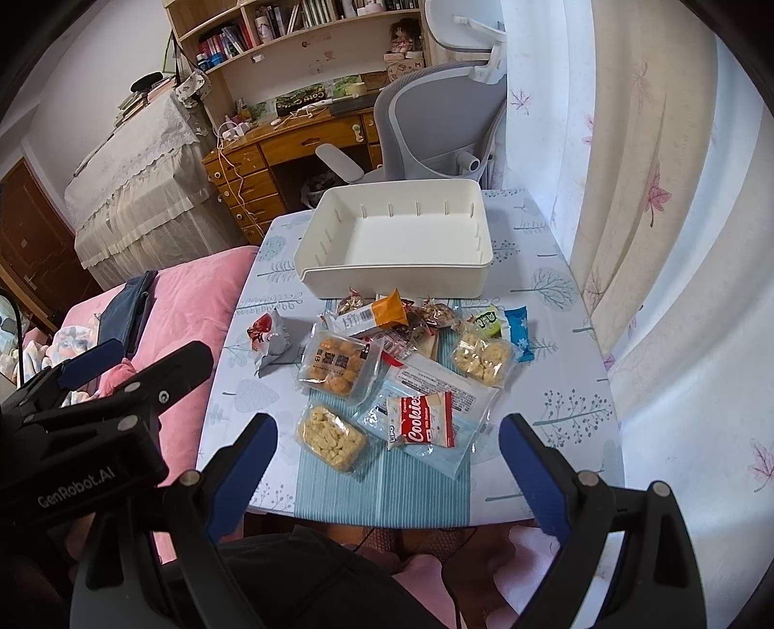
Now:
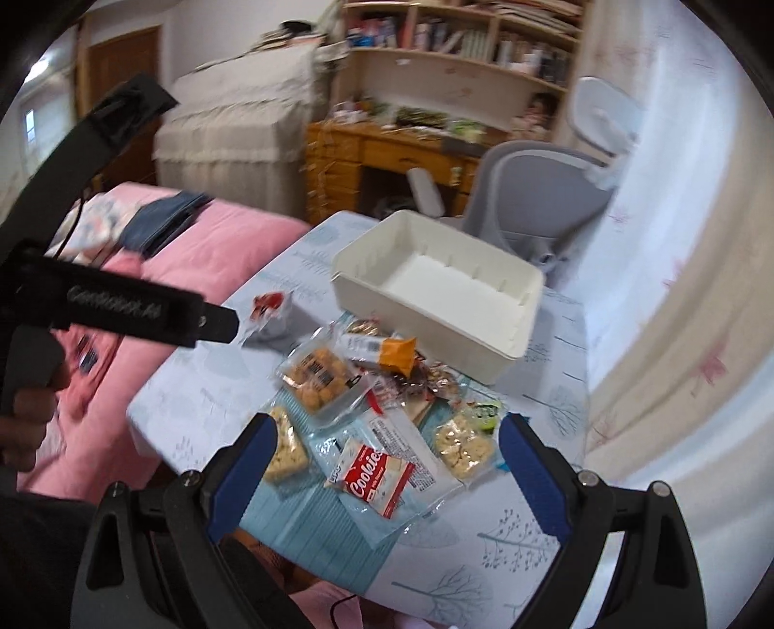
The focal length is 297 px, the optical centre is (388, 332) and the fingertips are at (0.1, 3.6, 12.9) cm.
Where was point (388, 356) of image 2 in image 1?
[382, 316]
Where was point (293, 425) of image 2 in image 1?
[337, 414]
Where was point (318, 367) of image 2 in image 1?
[330, 357]
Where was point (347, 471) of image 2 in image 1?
[400, 426]
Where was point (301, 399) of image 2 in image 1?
[332, 390]
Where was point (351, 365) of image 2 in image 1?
[356, 339]
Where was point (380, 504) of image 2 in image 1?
[440, 438]
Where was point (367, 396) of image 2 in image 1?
[383, 357]
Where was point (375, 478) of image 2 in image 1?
[425, 419]
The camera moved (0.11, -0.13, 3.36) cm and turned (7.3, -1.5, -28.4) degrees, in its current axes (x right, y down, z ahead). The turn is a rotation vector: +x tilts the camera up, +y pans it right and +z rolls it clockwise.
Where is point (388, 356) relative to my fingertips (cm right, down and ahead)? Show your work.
In image 1: (382, 316)
Lens distortion: small
Corrected for the turn = (382, 316) rotated by (-7.3, 1.5, 28.4) degrees = (389, 353)
Shift in y = 353 - 356 = -3 px, too small to triangulate
Depth by eye ≈ 36.9 cm
Right of the camera = (x - centre x) × depth / focal length = (388 - 388) × 36.9 / 297 = 0.0 cm
Down from the camera = (y - centre y) × depth / focal length = (356 - 332) × 36.9 / 297 = 3.0 cm
Offset = (right, down, depth) - fingertips = (0.0, 3.0, 36.9) - (0.1, 3.6, 12.9) = (-0.1, -0.6, 24.0) cm
Between the fingers? no
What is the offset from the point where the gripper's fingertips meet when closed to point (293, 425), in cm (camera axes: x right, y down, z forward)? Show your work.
In image 1: (337, 414)
Lens distortion: small
Corrected for the turn = (337, 414) rotated by (-7.3, 1.5, 28.4) degrees = (300, 420)
Shift in x = 300 - 293 = 7 px, too small to triangulate
Depth by eye ≈ 34.1 cm
Right of the camera ≈ -11.8 cm
Down from the camera ≈ 11.4 cm
Offset = (right, down, depth) - fingertips = (-11.8, 11.4, 34.1) - (0.1, 3.6, 12.9) = (-11.9, 7.8, 21.2) cm
Between the fingers? no
